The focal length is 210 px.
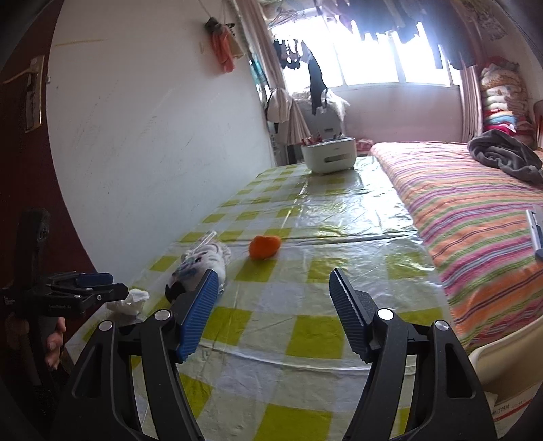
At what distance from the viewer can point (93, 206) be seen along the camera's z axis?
1.468 feet

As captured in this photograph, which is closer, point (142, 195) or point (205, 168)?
point (142, 195)

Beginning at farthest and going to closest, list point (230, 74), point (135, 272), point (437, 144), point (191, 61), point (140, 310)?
1. point (230, 74)
2. point (437, 144)
3. point (191, 61)
4. point (135, 272)
5. point (140, 310)

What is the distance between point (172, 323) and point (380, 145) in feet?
4.769

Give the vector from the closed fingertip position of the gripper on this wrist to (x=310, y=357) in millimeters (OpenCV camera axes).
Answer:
(36, 94, 42)

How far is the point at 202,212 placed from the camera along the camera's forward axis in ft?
2.976

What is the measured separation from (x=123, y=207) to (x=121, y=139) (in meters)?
0.231

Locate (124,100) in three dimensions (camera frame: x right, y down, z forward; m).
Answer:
(-0.524, -0.432, 0.501)

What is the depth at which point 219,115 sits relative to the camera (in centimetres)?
102.1

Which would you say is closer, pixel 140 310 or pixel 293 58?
pixel 140 310

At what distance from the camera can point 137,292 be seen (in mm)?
255

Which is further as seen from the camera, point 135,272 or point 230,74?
point 230,74

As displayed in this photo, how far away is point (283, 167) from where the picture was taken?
106.9cm

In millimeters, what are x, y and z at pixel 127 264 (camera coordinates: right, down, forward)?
(-469, 136, 546)

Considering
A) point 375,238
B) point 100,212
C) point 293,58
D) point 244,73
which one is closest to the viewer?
point 375,238

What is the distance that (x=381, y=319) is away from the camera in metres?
0.069

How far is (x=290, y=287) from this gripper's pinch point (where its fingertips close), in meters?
0.154

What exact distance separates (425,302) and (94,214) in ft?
2.485

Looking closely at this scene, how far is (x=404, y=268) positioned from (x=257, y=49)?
1898 mm

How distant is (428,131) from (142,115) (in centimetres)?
288.5

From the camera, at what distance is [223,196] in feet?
3.453

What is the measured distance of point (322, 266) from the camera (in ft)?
0.977

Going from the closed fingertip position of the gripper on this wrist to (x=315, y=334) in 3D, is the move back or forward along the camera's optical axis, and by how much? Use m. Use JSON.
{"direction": "forward", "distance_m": 0.066}

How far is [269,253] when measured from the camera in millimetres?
346

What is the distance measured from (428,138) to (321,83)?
5.234ft

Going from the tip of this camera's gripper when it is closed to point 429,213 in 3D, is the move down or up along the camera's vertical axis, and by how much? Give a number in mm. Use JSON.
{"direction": "up", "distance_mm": 56}

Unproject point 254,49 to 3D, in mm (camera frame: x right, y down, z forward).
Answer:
(-152, -1450, 1299)
